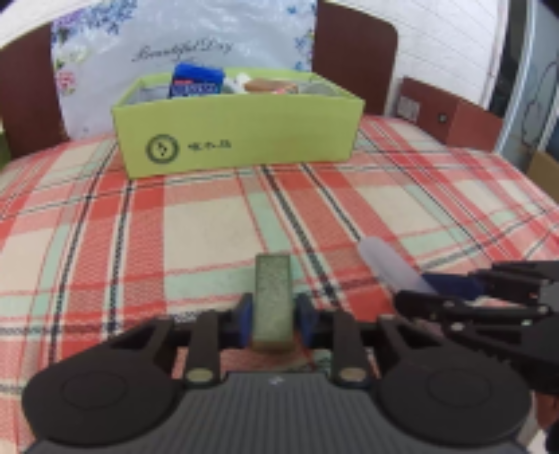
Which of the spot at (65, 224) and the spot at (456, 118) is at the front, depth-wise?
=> It looks like the spot at (65, 224) is nearer.
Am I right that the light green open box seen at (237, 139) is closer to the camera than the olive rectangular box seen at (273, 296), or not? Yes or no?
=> no
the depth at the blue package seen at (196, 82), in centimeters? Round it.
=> Its depth is about 22 cm.
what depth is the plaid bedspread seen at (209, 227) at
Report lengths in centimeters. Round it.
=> It's about 21 cm away.
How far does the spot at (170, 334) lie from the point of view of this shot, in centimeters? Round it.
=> The depth is 8 cm.
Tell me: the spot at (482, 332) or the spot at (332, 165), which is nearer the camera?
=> The spot at (482, 332) is closest.
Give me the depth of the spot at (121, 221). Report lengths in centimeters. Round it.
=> Somewhere near 21 cm.
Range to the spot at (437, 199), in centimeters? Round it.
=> About 29 cm from the camera.
